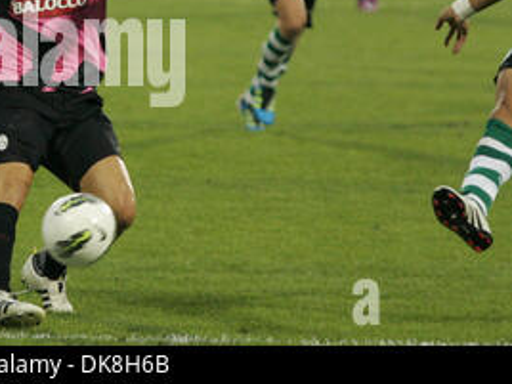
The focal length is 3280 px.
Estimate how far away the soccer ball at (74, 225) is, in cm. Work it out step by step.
Endpoints: (40, 229), (116, 229)
Real span ≈ 29.0 cm
Apparent span = 116 - 40 = 76 px
Depth = focal length × real span / apparent span = 3280 × 29.0 / 76 = 1251.6 cm
